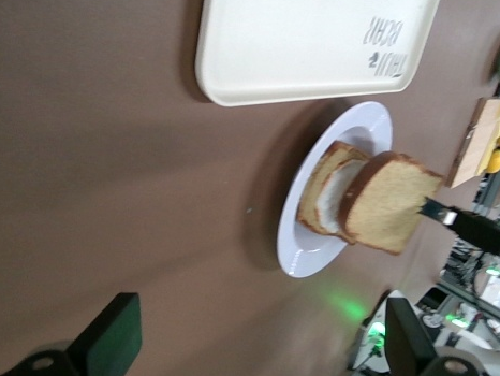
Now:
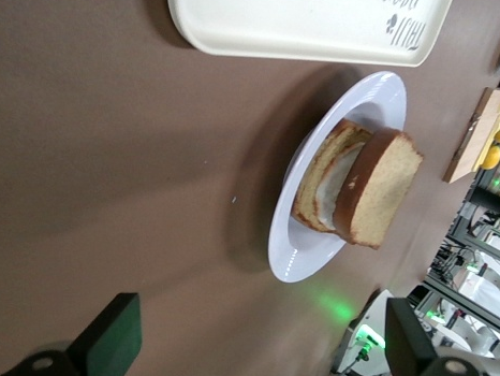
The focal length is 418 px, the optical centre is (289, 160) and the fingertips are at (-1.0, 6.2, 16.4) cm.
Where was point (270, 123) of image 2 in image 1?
[277, 146]
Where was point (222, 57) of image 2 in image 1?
[235, 107]
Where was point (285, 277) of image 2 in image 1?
[292, 272]
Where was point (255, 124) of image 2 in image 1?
[263, 150]
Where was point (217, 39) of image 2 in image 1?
[230, 94]
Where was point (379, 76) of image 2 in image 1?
[363, 106]
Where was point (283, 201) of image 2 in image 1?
[288, 209]
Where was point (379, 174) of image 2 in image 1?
[374, 187]
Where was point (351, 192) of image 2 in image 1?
[348, 200]
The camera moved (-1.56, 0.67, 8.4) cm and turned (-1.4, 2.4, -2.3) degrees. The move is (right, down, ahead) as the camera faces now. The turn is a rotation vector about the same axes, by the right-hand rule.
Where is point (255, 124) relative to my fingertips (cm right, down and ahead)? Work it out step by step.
Same point in image 1: (263, 150)
Lens distortion: small, but there's too little parallax to triangulate reliably
Depth by eye ~ 30.1 cm
Right of the camera = (x - centre x) * depth / focal length = (255 - 289) * 30.1 / 418 = -2.4 cm
Down from the camera = (y - centre y) * depth / focal length = (124 - 160) * 30.1 / 418 = -2.6 cm
From the fingertips = (right, down, depth) - fingertips = (-2.4, -2.6, 30.1) - (-1.0, 6.2, 16.4) = (-1.4, -8.8, 13.7) cm
Between the fingers? no
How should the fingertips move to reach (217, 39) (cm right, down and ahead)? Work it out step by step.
Same point in image 1: (230, 94)
Lens distortion: small
Corrected for the turn = (230, 94) rotated by (1.4, -2.4, 2.3) degrees = (215, 80)
Parallax in y = 80 - 39 = 41 px
Pixels from centre = 80 - 160 = -80 px
Depth = (focal length * move down - pixels from centre * move ahead) / parallax = (418 * 0.67 - (-80) * 8.4) / 41 = (280.06 - (-672)) / 41 = 952.06 / 41 = 23.2 cm
Right of the camera = (x - centre x) * depth / focal length = (217 - 289) * 23.2 / 418 = -4.0 cm
Down from the camera = (y - centre y) * depth / focal length = (39 - 160) * 23.2 / 418 = -6.7 cm
From the fingertips = (right, down, depth) - fingertips = (-4.0, -6.7, 23.2) - (-1.0, 6.2, 16.4) = (-3.0, -12.9, 6.8) cm
Between the fingers? no
